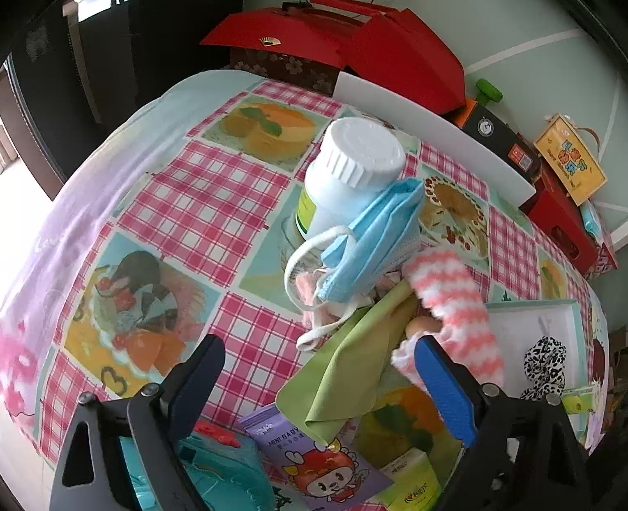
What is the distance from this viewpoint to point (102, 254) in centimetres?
16.2

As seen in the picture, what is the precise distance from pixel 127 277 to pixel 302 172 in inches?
7.55

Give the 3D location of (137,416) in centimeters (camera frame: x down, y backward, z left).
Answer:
(4.9, -5.2, 5.5)

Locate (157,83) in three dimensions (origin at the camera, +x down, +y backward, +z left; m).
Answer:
(-0.419, -0.413, 0.376)

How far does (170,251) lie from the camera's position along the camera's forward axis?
0.599 ft

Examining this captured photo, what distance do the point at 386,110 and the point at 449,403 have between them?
1.348 feet

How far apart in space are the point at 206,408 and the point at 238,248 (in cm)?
12.7

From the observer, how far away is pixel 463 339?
12.2cm

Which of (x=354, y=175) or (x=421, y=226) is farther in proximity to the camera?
(x=421, y=226)

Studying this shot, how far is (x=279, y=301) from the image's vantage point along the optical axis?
0.620ft

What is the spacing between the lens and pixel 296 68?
446 mm

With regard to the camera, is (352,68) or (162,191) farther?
(352,68)

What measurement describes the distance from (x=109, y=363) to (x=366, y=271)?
20.2 cm

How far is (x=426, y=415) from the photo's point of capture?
16.4 centimetres

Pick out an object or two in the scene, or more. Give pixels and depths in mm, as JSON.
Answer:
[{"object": "white bottle", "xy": [352, 171], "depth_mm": 131}]

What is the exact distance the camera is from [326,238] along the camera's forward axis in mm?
139

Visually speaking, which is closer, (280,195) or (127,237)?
(127,237)

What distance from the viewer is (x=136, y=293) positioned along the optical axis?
0.161 metres
